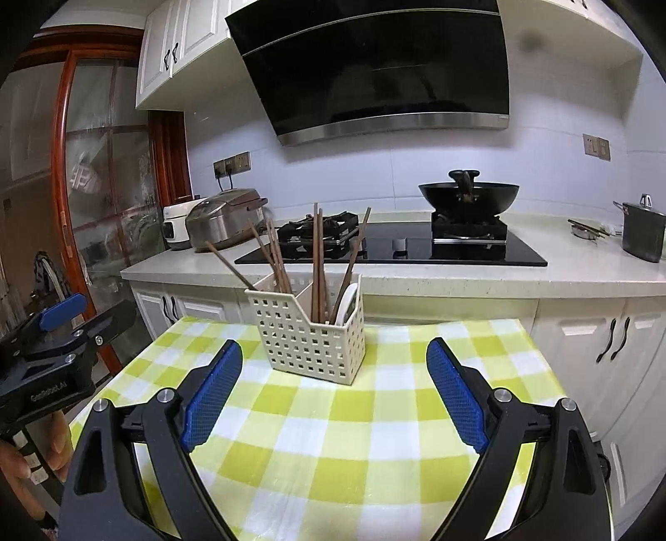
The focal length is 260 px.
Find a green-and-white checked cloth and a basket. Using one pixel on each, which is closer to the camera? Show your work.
Green-and-white checked cloth: pixel (299, 457), depth ≈ 24.1 cm
Basket: pixel (301, 346), depth ≈ 35.0 cm
Comparison: 24.1 < 35.0
Closer to the camera: green-and-white checked cloth
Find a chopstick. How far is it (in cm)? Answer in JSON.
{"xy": [352, 258], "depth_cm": 36.1}
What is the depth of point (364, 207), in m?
1.043
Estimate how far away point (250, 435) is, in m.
0.274
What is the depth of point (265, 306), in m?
0.346
